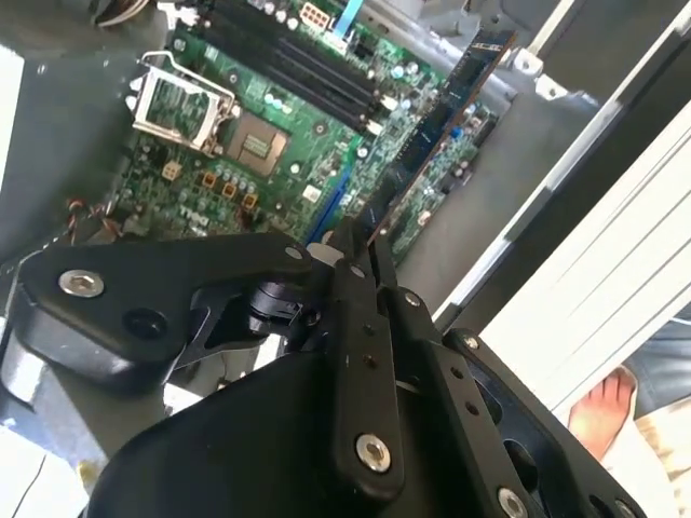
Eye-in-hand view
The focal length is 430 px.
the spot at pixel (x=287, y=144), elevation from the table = 0.0 centimetres.
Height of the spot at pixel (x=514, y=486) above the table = 30.8 centimetres.
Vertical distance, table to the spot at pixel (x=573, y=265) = 0.0 centimetres.
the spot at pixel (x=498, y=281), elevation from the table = 16.1 centimetres.
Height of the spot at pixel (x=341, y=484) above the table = 31.2 centimetres.
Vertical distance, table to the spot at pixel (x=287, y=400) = 29.4 centimetres.
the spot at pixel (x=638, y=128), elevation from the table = 16.2 centimetres.
